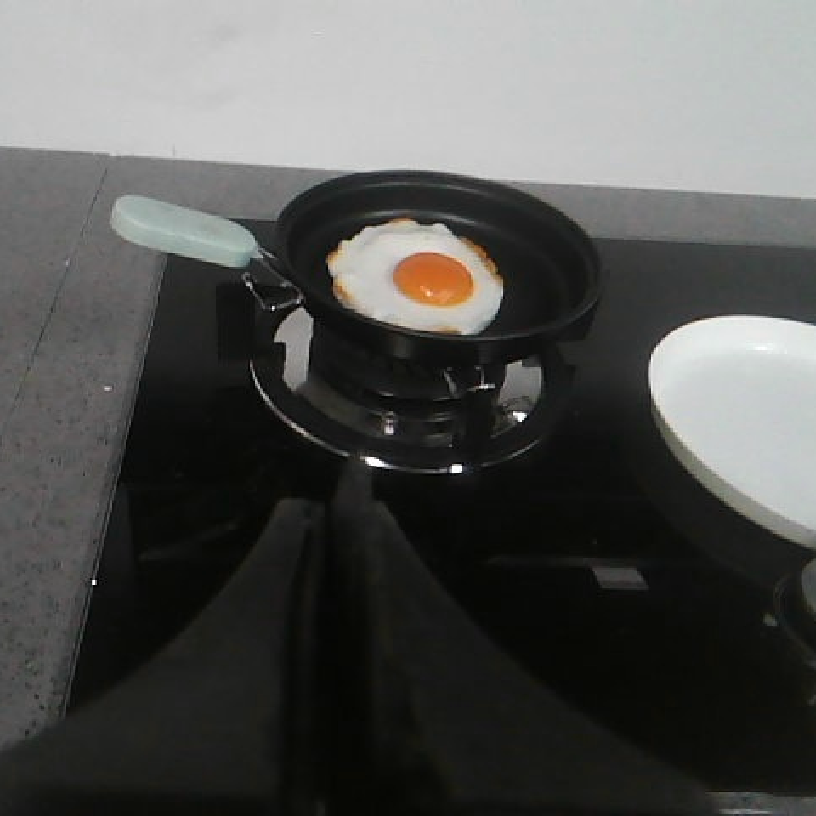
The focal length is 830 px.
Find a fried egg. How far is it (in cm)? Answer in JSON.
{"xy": [403, 272], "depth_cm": 41.6}
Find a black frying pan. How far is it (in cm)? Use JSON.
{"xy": [544, 255], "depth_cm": 45.3}
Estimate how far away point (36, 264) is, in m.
0.54
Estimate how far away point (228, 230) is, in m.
0.38
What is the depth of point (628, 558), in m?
0.38
